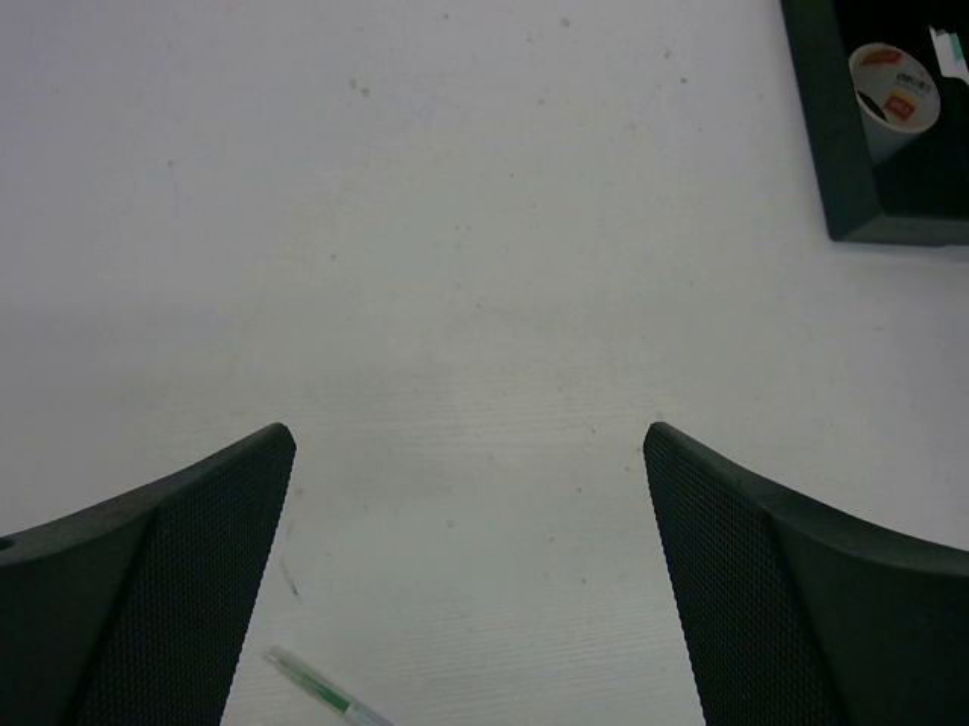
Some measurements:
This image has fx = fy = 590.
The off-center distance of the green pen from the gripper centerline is 4.1 inches to the left.
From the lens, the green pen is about 12.7 inches away.
